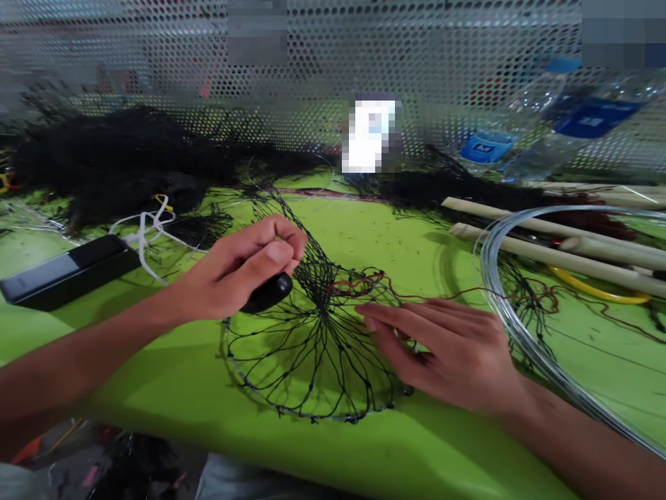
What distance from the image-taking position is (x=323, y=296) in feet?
0.788

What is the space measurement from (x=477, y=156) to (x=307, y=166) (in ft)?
1.016

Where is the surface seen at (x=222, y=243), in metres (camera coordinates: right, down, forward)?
(-0.073, -0.006, 0.138)

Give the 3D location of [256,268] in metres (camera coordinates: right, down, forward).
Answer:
(-0.045, 0.015, 0.126)

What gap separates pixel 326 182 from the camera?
0.476 meters

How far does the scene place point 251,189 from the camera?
42.6 cm

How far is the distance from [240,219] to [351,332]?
291mm

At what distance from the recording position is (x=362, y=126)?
44.3 centimetres

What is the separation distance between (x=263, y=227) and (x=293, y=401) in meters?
0.205

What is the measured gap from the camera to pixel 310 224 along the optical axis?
1.247ft

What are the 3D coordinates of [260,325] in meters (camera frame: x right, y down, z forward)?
(-0.082, 0.113, 0.245)

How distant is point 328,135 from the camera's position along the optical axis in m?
0.674

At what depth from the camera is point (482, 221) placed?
43.1 centimetres

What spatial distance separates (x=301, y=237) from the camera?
152 mm

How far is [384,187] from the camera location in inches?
18.51

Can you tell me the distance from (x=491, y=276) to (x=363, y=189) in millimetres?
279

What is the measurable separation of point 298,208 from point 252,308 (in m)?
0.302
